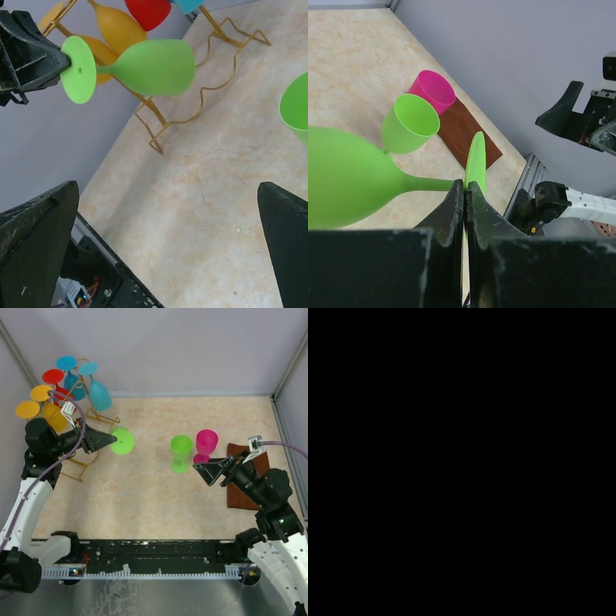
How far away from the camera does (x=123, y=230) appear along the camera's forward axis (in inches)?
25.74

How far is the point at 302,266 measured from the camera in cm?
9.8

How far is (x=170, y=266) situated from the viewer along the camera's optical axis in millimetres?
517

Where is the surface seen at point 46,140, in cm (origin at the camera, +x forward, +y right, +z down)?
(84.4, -29.4, -3.7)

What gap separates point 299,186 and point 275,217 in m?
0.341

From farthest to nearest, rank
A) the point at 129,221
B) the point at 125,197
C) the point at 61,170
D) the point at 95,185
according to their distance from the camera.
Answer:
the point at 61,170
the point at 95,185
the point at 125,197
the point at 129,221

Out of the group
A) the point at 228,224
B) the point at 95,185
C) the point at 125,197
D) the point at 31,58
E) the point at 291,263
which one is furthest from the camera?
the point at 95,185

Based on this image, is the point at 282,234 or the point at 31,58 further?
the point at 31,58

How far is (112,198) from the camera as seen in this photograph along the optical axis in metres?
0.745

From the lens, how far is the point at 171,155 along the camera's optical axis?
669mm

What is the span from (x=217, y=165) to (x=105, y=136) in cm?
46.3

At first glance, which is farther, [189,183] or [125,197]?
[125,197]

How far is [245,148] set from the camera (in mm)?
530

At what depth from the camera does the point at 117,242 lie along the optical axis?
647mm

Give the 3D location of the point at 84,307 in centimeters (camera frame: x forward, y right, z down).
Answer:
(60.8, -13.6, 30.1)

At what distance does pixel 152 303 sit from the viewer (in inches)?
19.83

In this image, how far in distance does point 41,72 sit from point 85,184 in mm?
590

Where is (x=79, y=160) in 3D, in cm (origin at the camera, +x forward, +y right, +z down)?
(90.5, -21.7, 1.9)

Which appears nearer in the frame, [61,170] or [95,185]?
[95,185]

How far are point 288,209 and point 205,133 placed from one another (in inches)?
20.61

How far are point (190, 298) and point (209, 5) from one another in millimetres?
822

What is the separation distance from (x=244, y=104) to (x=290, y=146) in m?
0.154

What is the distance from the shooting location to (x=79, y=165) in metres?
0.909
